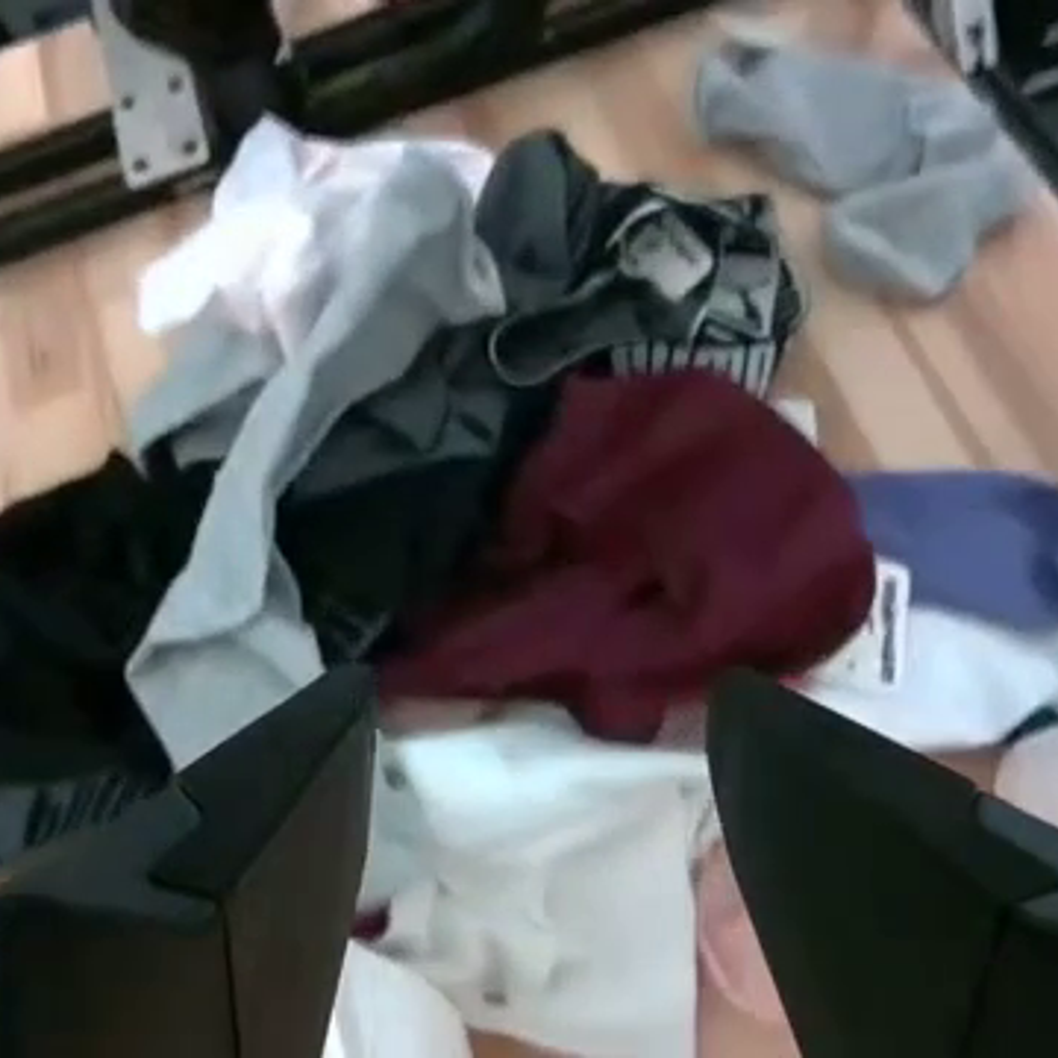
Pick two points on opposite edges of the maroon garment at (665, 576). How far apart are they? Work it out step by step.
Actual span: about 12.5 cm
Edge pixels: (577, 714), (772, 412)
Apparent span = sqrt((772 - 577)^2 + (714 - 412)^2) = 359 px
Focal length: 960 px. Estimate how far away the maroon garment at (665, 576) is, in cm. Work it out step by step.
Distance from the camera = focal length * actual span / apparent span = 960 * 12.5 / 359 = 33.4 cm
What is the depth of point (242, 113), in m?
0.521
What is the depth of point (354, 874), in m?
0.093
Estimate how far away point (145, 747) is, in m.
0.360
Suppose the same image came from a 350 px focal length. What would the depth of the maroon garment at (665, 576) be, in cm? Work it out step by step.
Distance from the camera = focal length * actual span / apparent span = 350 * 12.5 / 359 = 12.2 cm
